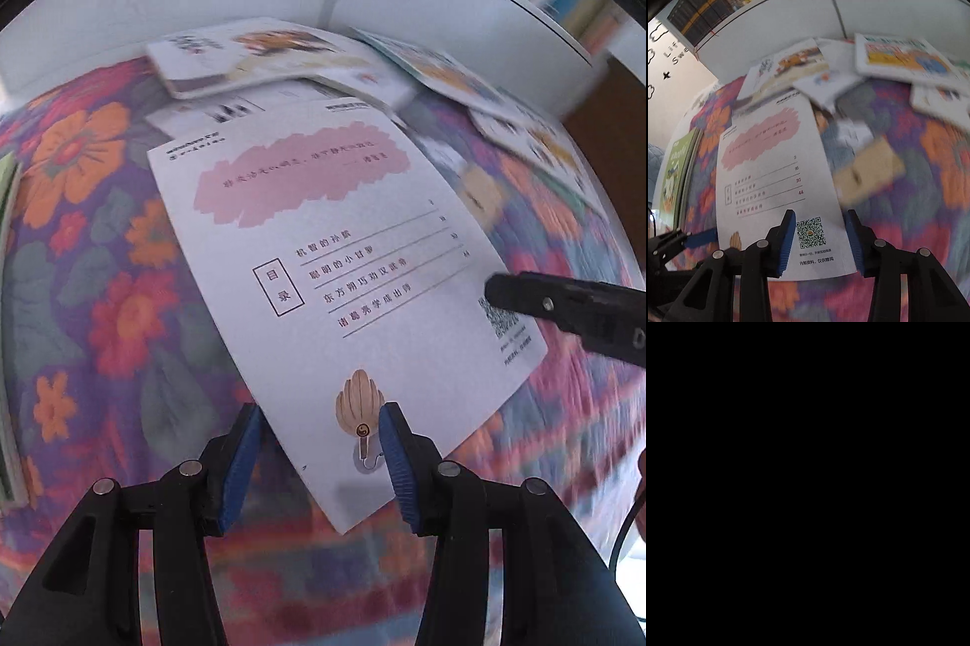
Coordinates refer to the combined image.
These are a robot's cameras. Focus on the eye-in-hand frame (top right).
(1) Is the point at 926,125 nearer than 5 cm to the camera or not?
Solution: no
(2) If I'm looking through this camera, how far away is the tan book seen at 868,171? Use centimeters. Round it. Use a full sentence.
Solution: The depth at the tan book seen at 868,171 is 13 cm.
(3) How far from the camera would you say the point at 897,98 is? Use centimeters. Round it. Use a full sentence.
Solution: The camera sees the point at 897,98 at a depth of 15 cm.
(4) Give the 3D distance separating the point at 939,108 and the tan book seen at 868,171. Use centimeters. Round it. Use a full sentence.
Solution: distance from the point at 939,108 to the tan book seen at 868,171 is roughly 11 cm
(5) Could you work out the distance between the point at 926,125 and the point at 698,123? Use centimeters. Round it. Use a full sentence.
Solution: distance from the point at 926,125 to the point at 698,123 is roughly 46 cm
(6) Can you estimate how far the point at 859,215 is from the point at 895,154? Use centimeters. Round it. Use a full sentence.
Solution: The point at 859,215 lies at a distance from the point at 895,154 of about 7 cm.
(7) How far does the point at 859,215 lie from the point of view of this shot? Use centimeters. Round it. Use a full sentence.
Solution: From where the picture was taken, the point at 859,215 is about 12 cm away.
(8) how about the point at 895,154, is it farther than 7 cm from the camera
Solution: yes
